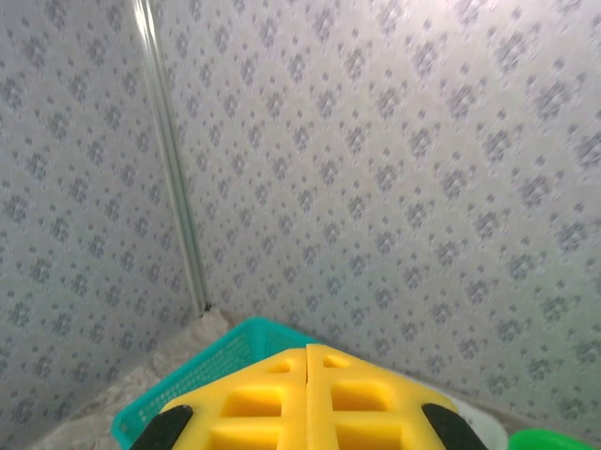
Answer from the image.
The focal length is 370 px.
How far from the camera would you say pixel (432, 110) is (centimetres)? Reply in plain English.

Roughly 57.9 centimetres.

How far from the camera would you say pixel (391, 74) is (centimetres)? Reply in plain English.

Roughly 59.2 centimetres.

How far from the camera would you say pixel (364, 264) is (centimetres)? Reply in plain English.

Roughly 75.5 centimetres.

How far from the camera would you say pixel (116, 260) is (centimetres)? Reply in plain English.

Roughly 84.4 centimetres.

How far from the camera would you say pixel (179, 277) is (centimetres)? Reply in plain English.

Roughly 101.3 centimetres.

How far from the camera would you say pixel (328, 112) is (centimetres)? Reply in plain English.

Roughly 67.4 centimetres.

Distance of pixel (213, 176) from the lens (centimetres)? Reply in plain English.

I'd say 89.1 centimetres.

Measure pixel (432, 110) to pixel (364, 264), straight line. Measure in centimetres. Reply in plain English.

Approximately 32.7 centimetres.

